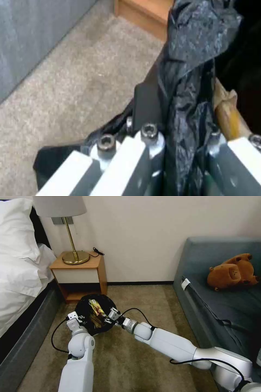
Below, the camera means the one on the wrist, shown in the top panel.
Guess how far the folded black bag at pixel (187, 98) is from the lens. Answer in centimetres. 10.0 cm
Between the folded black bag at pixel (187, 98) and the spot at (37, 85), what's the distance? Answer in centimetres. 49.8 cm
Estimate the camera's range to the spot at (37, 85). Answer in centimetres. 53.1 cm
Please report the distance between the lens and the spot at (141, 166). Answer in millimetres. 85 mm
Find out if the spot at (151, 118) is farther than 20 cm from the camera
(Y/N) N
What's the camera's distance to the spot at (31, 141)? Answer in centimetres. 46.3 cm
